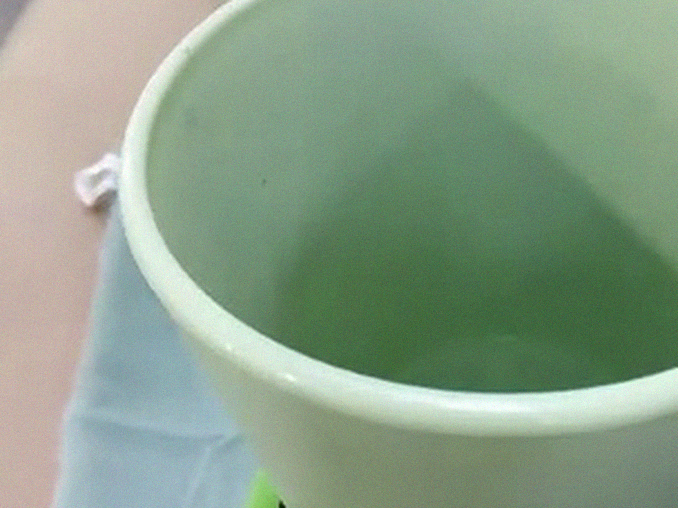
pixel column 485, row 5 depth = 12 cm
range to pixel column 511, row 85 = 13 cm
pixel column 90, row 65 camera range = 50 cm
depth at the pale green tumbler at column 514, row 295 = 15 cm
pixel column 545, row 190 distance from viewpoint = 14 cm
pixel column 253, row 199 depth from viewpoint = 12 cm
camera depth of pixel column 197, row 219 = 10 cm
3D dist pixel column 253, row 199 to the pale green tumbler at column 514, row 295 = 6 cm
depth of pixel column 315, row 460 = 8 cm
